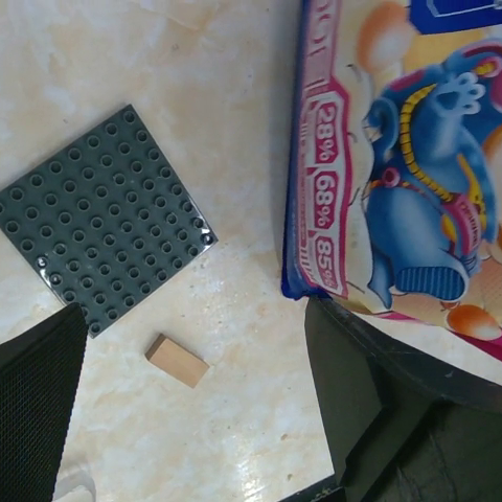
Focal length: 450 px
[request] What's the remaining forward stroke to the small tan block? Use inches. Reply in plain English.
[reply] 3.7 inches forward.
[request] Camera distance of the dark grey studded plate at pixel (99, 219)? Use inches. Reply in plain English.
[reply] Its depth is about 13.1 inches.
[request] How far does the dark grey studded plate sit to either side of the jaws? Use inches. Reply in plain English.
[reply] Should be 2.9 inches left.
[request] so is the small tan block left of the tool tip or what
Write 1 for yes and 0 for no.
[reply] 1
